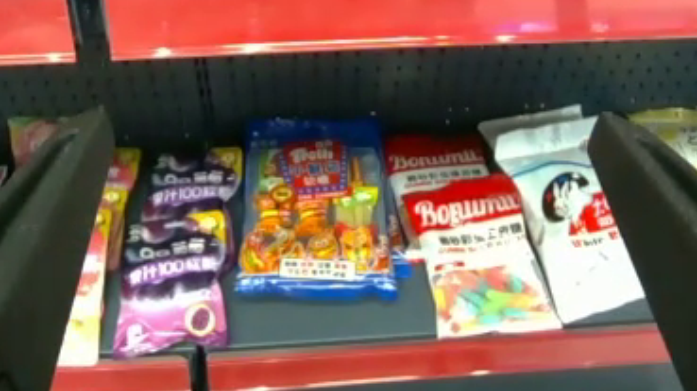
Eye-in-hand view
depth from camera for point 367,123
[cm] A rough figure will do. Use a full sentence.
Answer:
The distance between the lens and point 367,123 is 76 centimetres.
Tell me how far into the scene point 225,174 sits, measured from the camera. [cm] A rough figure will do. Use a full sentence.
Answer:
The distance from the camera to point 225,174 is 72 centimetres.
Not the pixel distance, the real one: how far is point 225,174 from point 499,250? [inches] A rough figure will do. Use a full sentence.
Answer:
Point 225,174 and point 499,250 sit about 12 inches from each other.
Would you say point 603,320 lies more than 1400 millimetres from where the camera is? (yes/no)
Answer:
no
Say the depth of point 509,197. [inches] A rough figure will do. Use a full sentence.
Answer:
Point 509,197 appears at a camera distance of 27 inches.
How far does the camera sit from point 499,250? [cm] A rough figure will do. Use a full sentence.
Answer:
Seen from the camera, point 499,250 lies at a depth of 65 centimetres.
